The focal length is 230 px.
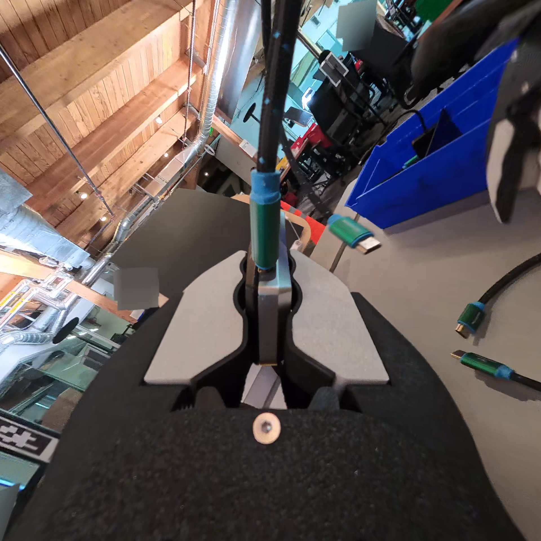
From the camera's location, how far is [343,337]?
0.244ft

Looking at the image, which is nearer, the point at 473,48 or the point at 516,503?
the point at 516,503

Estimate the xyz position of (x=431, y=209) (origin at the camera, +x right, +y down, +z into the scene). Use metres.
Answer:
(0.288, -0.109, 0.407)

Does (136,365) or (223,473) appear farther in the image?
(136,365)

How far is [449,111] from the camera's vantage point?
1.401ft

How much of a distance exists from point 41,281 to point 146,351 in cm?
550.1

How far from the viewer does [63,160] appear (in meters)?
3.343

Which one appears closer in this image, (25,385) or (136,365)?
(136,365)

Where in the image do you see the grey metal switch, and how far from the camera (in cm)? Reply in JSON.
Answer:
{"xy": [268, 322], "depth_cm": 8.6}

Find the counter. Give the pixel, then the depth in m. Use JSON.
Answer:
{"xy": [439, 278], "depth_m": 0.315}

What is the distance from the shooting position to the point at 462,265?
0.977ft

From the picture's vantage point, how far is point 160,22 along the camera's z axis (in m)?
2.888

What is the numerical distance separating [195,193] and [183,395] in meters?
0.661

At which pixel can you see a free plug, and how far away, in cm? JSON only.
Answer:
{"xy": [352, 232], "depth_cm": 13.9}

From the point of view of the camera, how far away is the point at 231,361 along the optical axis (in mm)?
68

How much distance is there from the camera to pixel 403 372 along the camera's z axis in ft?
0.210

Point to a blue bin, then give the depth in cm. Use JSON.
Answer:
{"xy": [424, 175], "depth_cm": 35.2}

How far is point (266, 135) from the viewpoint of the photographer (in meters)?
0.068

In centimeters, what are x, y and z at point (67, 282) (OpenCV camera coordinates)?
(-347.8, 20.0, 388.3)

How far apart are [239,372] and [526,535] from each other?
24.1 cm

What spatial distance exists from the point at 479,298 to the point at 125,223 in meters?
5.823
